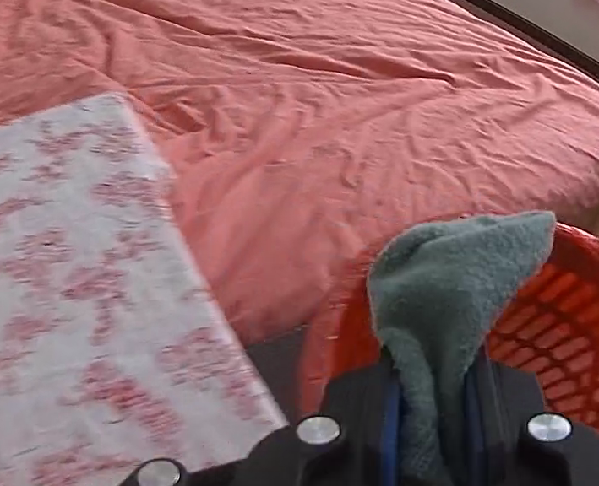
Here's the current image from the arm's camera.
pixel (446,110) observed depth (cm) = 92.5
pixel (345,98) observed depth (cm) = 96.1
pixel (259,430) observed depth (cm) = 24.9
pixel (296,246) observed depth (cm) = 68.0
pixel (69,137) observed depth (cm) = 40.5
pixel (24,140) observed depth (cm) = 40.0
